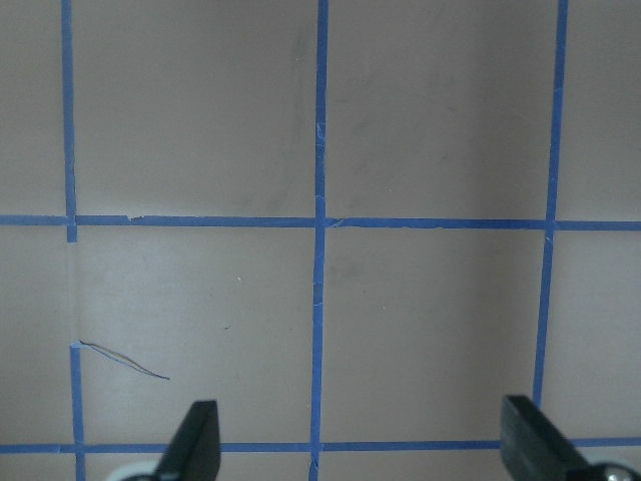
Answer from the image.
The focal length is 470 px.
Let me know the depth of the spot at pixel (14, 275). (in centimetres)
around 46.3 centimeters
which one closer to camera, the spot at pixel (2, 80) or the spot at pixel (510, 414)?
the spot at pixel (510, 414)
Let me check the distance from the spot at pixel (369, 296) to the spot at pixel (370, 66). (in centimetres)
around 22.9 centimeters
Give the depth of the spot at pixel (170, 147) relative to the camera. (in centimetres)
around 45.6 centimeters
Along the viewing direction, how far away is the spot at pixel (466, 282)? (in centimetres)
around 48.4 centimeters
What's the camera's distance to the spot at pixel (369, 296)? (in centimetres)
around 48.1 centimeters
